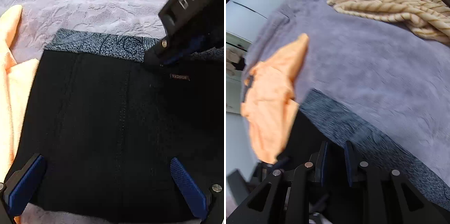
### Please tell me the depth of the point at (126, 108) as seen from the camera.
Around 121 mm.

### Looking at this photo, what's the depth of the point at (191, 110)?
Around 118 mm.

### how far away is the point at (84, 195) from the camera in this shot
Around 101 mm.

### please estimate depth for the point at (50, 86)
Around 130 mm.

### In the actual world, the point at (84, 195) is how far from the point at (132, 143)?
Around 56 mm.

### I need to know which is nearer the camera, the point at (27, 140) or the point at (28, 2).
The point at (27, 140).

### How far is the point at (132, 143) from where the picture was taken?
Around 113 mm.

